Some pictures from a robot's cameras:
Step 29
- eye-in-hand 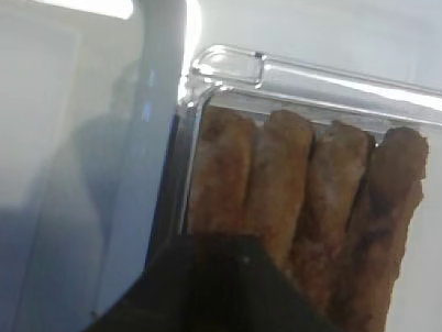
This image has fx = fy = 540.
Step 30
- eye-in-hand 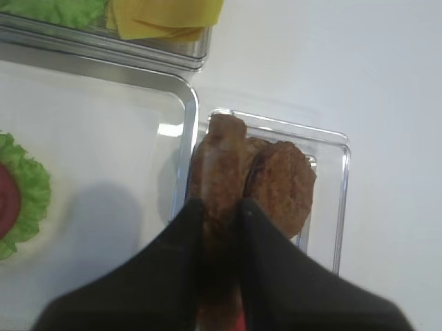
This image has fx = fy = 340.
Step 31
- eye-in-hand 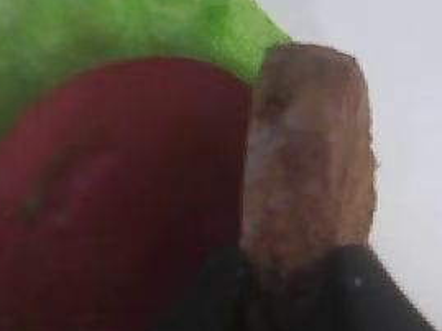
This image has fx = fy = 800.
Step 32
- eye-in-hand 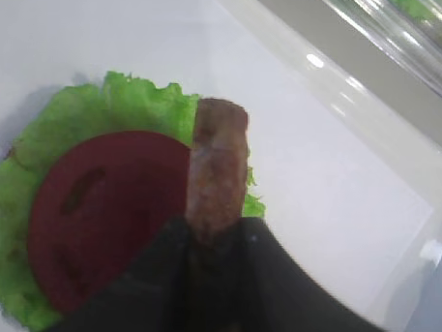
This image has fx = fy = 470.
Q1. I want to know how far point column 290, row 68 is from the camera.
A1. approx. 0.241 metres

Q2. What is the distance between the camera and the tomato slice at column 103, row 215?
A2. approx. 0.177 metres

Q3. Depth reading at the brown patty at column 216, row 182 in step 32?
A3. approx. 0.110 metres

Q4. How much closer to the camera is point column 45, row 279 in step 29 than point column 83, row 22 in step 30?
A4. 0.089 metres

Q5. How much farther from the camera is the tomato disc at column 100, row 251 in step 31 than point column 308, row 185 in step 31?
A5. approx. 0.050 metres

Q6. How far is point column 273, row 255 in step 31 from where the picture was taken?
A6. approx. 0.108 metres

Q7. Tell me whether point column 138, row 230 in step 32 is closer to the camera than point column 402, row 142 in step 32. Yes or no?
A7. yes

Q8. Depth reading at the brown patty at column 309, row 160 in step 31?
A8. approx. 0.108 metres

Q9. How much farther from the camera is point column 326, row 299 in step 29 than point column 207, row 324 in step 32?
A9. 0.052 metres

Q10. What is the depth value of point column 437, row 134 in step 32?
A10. approx. 0.263 metres

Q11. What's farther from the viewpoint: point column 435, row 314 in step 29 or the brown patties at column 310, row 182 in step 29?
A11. point column 435, row 314 in step 29

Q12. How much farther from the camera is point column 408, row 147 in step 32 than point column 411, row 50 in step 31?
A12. 0.043 metres

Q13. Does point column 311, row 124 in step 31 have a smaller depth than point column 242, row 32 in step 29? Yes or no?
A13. yes

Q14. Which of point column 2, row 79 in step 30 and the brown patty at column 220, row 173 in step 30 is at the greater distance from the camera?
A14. point column 2, row 79 in step 30

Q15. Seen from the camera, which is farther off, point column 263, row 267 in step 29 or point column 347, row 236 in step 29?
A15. point column 347, row 236 in step 29

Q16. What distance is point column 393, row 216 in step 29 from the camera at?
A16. approx. 0.169 metres

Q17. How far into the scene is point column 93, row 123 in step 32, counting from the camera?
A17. approx. 0.198 metres

